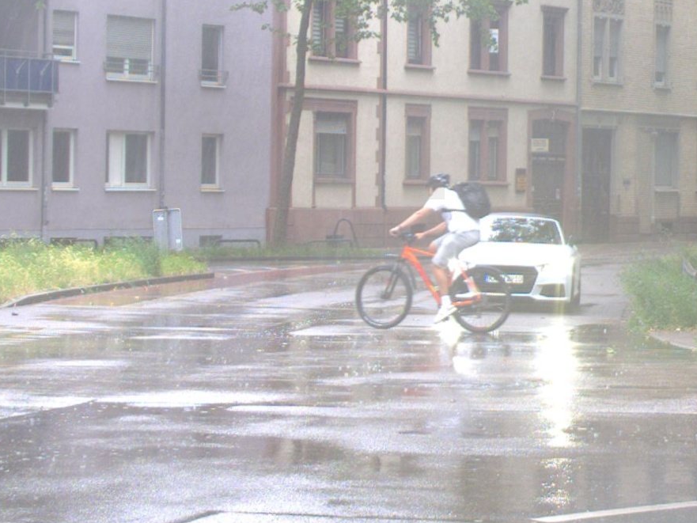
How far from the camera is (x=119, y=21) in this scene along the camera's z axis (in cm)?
6642

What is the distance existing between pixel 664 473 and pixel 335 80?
47263 millimetres

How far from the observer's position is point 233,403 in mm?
17871

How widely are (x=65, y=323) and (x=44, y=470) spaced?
1610mm

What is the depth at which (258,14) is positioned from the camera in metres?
71.1

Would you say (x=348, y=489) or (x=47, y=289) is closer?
(x=348, y=489)

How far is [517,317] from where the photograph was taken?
31.0 meters

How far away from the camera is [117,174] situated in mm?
66583

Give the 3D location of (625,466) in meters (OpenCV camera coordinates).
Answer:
(2.77, 2.04, 27.13)

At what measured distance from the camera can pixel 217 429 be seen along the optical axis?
51.7 feet

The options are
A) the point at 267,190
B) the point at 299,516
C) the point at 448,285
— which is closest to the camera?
the point at 299,516

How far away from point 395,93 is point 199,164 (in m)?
8.98

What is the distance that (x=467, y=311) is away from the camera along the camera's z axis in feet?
101

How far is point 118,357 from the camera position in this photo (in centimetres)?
2986

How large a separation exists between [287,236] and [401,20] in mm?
7835

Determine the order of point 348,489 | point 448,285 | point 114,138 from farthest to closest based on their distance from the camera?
point 114,138 > point 448,285 > point 348,489

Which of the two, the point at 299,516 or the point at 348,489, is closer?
the point at 299,516

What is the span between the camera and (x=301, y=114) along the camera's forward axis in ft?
239

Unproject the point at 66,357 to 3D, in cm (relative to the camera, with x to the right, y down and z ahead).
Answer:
(-308, 104, 2980)

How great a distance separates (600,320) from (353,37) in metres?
33.7

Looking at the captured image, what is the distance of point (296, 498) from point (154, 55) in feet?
183

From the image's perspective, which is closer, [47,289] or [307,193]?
[47,289]

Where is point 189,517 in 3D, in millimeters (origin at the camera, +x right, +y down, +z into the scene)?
(-687, 1106, 11843)
